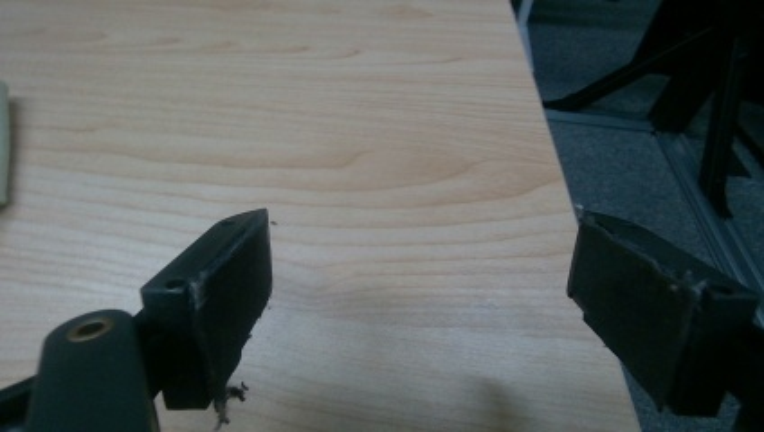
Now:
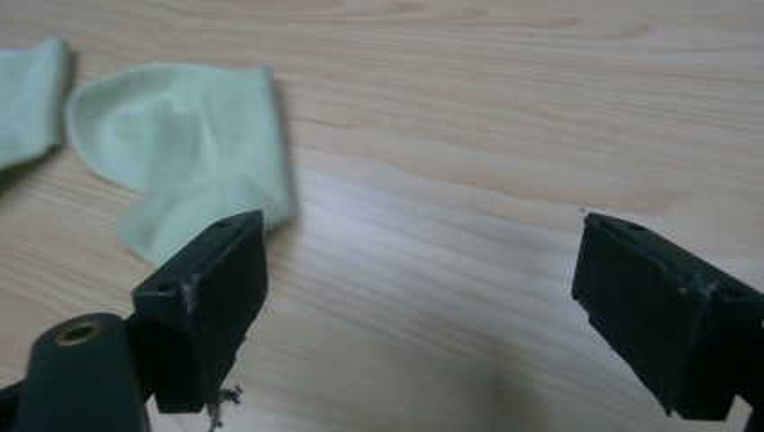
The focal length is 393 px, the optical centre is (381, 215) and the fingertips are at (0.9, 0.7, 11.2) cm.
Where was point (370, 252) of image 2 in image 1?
[88, 227]
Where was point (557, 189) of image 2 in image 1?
[271, 159]
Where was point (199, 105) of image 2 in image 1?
out of view
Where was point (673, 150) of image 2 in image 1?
[363, 125]
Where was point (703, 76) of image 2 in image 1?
[391, 79]
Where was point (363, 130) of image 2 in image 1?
[103, 131]
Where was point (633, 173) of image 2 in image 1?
[332, 142]
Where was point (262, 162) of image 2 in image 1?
out of view
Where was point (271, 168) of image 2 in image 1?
out of view
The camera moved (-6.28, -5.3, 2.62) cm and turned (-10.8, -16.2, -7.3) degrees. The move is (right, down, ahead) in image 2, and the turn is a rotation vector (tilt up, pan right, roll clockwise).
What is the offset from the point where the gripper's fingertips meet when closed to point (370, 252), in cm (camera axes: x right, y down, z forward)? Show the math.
In image 1: (88, 227)
Lens distortion: small
With the camera's turn undone = (88, 227) rotated by (10.8, 16.2, 7.3) degrees = (235, 130)
Shift in x = 235 − 370 = -135 px
Pixels from centre = 235 − 381 = -146 px
Depth = (focal length × move right − pixels from centre × move ahead) / shift = (393 × (-6.28) − (-146) × 2.62) / (-135) = (-2468.04 − (-382.52)) / (-135) = -2085.52 / (-135) = 15.4 cm
Right of the camera = (x − centre x) × depth / focal length = (370 − 381) × 15.4 / 393 = -0.4 cm
Down from the camera = (y − centre y) × depth / focal length = (252 − 215) × 15.4 / 393 = 1.4 cm
Offset = (right, down, depth) − fingertips = (-0.4, 1.4, 15.4) − (0.9, 0.7, 11.2) = (-1.3, 0.7, 4.2) cm
If I closed now, would that point be between the fingertips? no
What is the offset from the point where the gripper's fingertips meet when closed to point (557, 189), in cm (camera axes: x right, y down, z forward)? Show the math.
In image 1: (271, 159)
Lens distortion: small
With the camera's turn undone = (271, 159) rotated by (10.8, 16.2, 7.3) degrees = (395, 77)
Shift in x = 395 − 557 = -162 px
Pixels from centre = 395 − 381 = 14 px
Depth = (focal length × move right − pixels from centre × move ahead) / shift = (393 × (-6.28) − 14 × 2.62) / (-162) = (-2468.04 − 36.68) / (-162) = -2504.72 / (-162) = 15.5 cm
Right of the camera = (x − centre x) × depth / focal length = (557 − 381) × 15.5 / 393 = 6.9 cm
Down from the camera = (y − centre y) × depth / focal length = (189 − 215) × 15.5 / 393 = -1.0 cm
Offset = (right, down, depth) − fingertips = (6.9, -1.0, 15.5) − (0.9, 0.7, 11.2) = (6.0, -1.7, 4.3) cm
If I closed now, would that point be between the fingertips? no
